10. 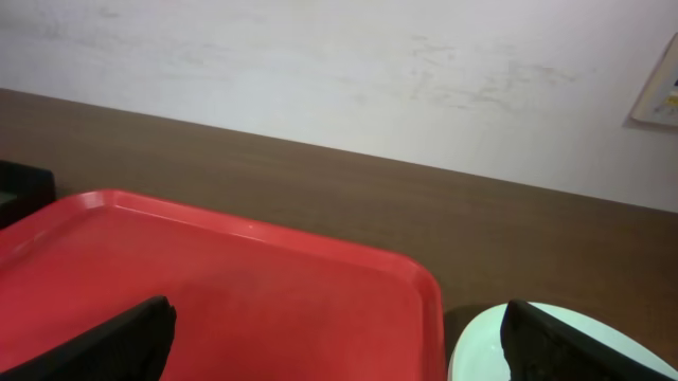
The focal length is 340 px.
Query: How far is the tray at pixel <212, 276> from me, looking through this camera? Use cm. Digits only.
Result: 32
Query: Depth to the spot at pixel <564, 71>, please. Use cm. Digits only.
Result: 51
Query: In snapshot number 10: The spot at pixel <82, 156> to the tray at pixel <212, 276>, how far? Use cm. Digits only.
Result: 33
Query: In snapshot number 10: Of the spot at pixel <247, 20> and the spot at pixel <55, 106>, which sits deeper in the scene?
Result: spot at pixel <55, 106>
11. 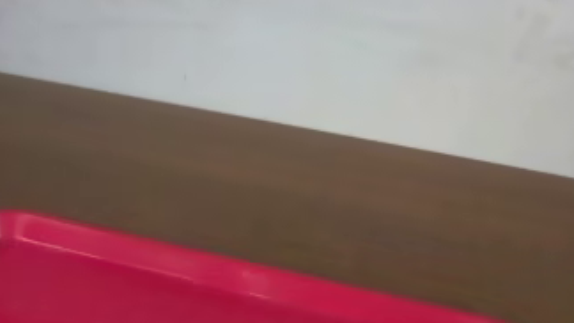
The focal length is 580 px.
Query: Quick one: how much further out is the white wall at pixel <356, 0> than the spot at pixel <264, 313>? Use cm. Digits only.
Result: 21
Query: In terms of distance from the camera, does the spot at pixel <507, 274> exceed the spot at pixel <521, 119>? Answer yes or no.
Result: no
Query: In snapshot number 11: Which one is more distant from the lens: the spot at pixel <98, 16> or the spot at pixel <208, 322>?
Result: spot at pixel <98, 16>
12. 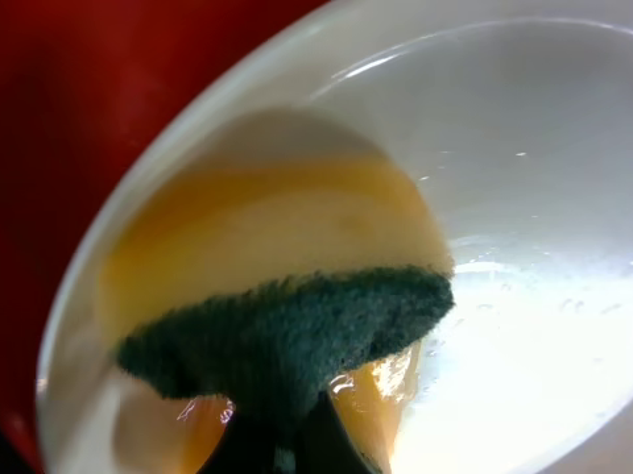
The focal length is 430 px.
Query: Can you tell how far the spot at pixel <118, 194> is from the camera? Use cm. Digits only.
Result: 8
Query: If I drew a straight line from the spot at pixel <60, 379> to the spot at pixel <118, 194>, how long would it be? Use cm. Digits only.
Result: 4
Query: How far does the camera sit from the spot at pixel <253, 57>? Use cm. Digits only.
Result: 7
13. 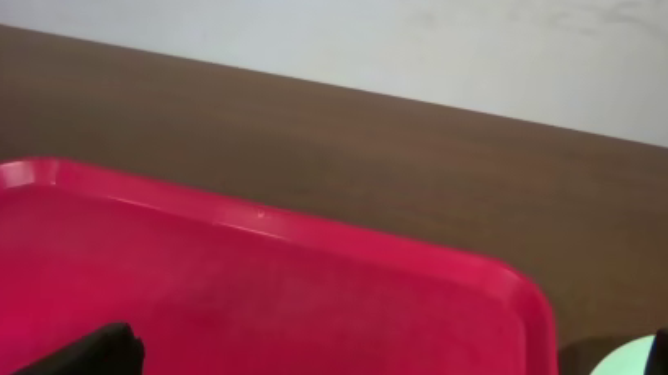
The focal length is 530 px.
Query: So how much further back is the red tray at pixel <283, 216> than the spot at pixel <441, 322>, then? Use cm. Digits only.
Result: 6
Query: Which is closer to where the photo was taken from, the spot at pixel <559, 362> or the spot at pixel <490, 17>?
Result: spot at pixel <559, 362>
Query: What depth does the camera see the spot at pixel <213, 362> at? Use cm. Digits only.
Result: 29
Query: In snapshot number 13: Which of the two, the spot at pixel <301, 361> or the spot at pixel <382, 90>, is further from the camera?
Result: spot at pixel <382, 90>
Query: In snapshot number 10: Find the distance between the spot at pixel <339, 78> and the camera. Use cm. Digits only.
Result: 57
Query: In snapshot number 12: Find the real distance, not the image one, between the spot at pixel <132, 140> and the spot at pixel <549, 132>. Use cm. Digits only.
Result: 8
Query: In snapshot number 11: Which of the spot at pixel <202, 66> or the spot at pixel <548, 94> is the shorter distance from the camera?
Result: spot at pixel <548, 94>
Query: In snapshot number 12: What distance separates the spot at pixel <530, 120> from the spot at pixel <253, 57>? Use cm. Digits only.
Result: 5
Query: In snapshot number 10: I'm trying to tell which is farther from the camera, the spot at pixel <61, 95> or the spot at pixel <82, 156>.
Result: spot at pixel <61, 95>
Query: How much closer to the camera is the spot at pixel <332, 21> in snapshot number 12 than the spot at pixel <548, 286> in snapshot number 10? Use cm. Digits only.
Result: 30
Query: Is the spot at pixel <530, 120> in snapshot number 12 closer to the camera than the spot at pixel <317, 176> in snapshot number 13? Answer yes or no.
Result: yes
